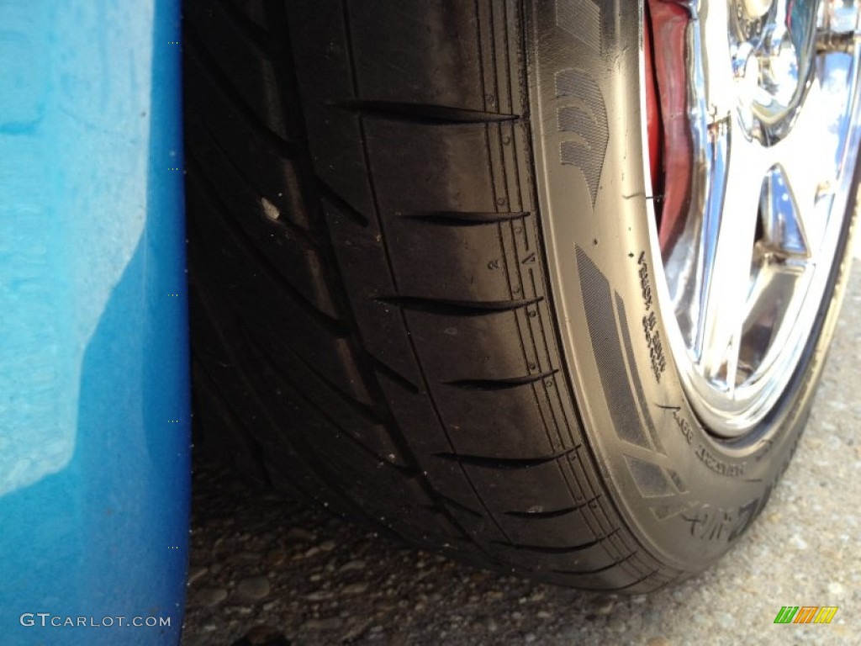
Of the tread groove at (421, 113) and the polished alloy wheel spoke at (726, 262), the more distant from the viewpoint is the polished alloy wheel spoke.
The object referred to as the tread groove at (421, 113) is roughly 2.6 inches long.
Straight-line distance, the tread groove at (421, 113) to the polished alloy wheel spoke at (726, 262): 11.1 inches.
